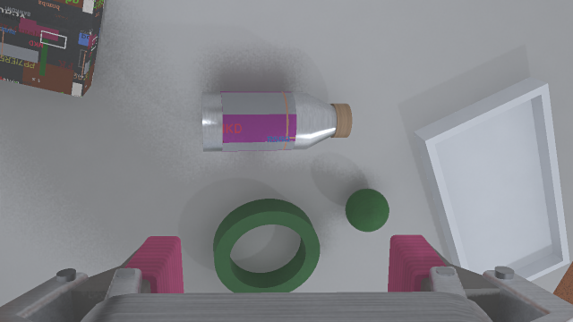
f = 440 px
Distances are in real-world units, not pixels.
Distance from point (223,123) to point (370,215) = 6.6 in
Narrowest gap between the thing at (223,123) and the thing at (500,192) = 3.2 in
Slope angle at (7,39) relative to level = 0 degrees
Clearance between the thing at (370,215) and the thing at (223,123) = 2.6 in
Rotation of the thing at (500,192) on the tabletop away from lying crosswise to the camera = 67 degrees
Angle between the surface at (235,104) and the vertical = 36 degrees
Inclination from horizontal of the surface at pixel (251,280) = 90 degrees
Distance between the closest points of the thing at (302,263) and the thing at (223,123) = 2.5 in
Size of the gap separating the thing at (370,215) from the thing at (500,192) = 2.1 in
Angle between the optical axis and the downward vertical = 27 degrees
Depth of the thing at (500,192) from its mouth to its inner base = 0.6 in
